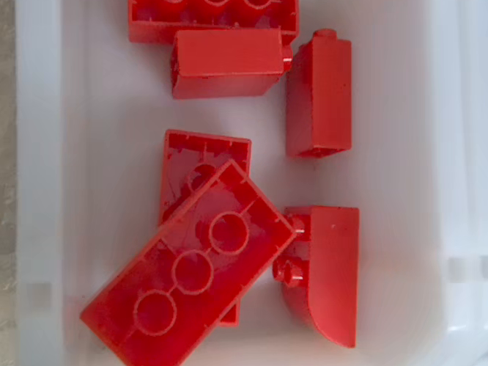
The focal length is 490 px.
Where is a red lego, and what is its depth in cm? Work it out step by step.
Location: (166, 300)
Opposite edges: (116, 354), (263, 195)
Size in the image = sqrt((263 - 116)**2 + (354 - 195)**2) = 217 px
Actual size ~ 6.4 cm
Depth = focal length * actual size / size in the image = 490 * 6.4 / 217 = 14.5 cm
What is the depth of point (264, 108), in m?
0.211
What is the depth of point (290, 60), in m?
0.184
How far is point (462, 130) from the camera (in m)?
0.142
